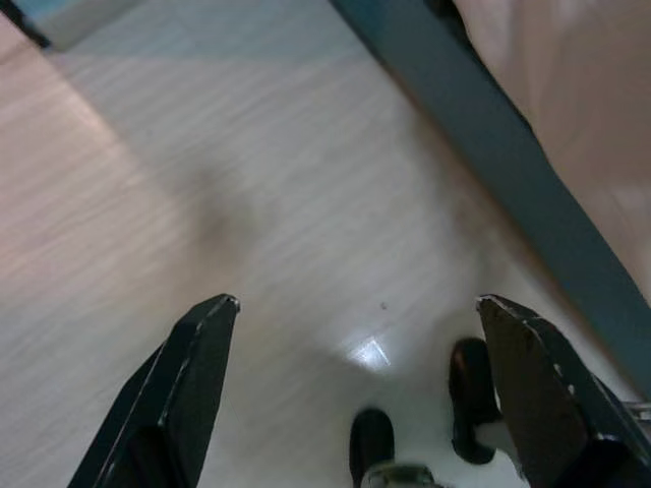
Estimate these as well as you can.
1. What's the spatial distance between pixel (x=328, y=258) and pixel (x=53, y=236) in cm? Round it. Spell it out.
Forty-six centimetres
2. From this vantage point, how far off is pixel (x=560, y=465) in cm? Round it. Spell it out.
Seven centimetres
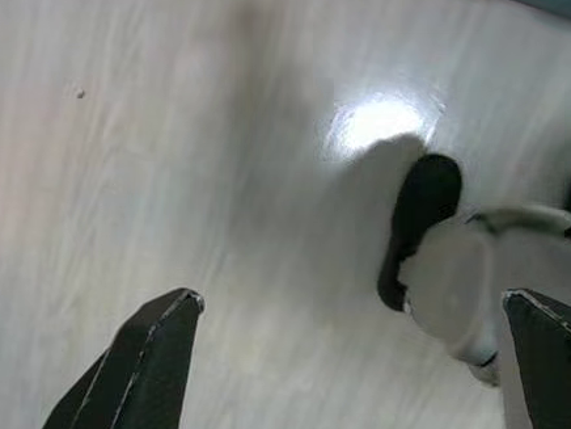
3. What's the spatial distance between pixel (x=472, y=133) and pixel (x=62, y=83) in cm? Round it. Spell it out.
Fifty-one centimetres
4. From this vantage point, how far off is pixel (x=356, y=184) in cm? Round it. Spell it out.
Sixty-five centimetres
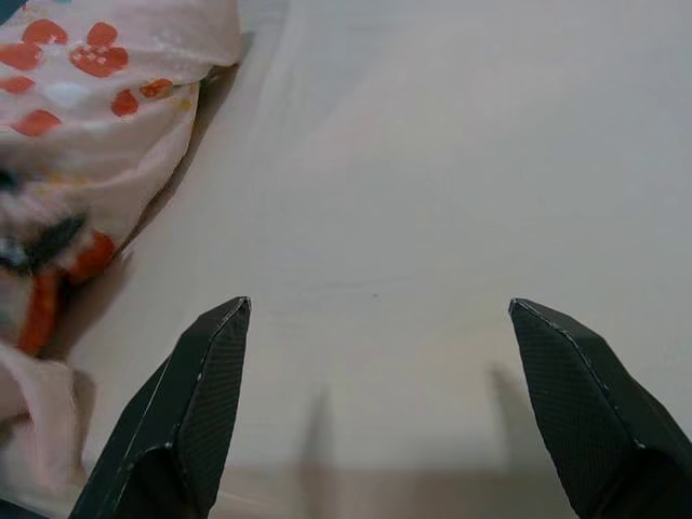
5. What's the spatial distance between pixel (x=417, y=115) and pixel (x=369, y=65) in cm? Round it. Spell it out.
Thirteen centimetres
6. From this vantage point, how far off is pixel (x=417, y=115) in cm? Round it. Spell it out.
Thirty-one centimetres
